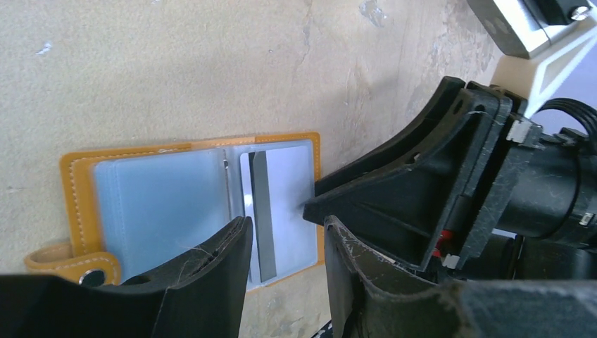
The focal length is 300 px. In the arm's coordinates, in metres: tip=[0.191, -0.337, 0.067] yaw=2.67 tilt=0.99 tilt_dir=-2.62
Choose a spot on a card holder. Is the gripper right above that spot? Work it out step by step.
Card holder: pixel (154, 196)
Where the gripper would land: (239, 209)
Offset right in the image ≈ -0.049 m
Offset up in the image ≈ 0.012 m
Image right, in the arm's axes = (cos(yaw), sin(yaw)) = (cos(2.67), sin(2.67)) = (-0.891, 0.454)
Image up, in the arm's axes = (-sin(yaw), cos(yaw)) = (-0.454, -0.891)
Move = offset right × image right + offset up × image up = -0.049 × (-0.891, 0.454) + 0.012 × (-0.454, -0.891) = (0.038, -0.033) m
New position = tip + move = (0.191, -0.337) + (0.038, -0.033) = (0.229, -0.370) m
Length of the move = √(0.038² + (-0.033)²) = 0.050 m
Lined up (within 0.02 m)? 0.050 ≥ 0.02, so no
